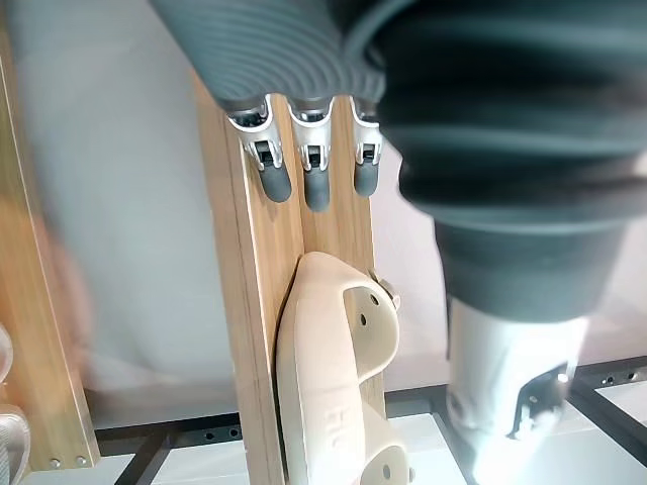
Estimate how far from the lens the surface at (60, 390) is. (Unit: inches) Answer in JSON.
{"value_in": 13.3}
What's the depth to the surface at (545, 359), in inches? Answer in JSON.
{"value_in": 2.3}
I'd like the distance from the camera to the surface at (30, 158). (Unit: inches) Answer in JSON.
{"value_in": 12.4}
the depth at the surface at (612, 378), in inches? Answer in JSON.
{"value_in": 17.0}
